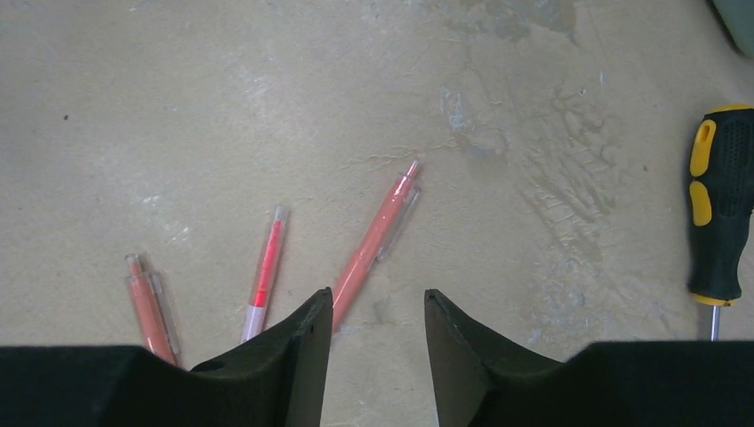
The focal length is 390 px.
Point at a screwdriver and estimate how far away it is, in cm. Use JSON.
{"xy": [721, 168], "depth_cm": 18.9}
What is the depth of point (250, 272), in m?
0.207
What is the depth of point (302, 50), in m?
0.206
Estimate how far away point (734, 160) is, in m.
0.186
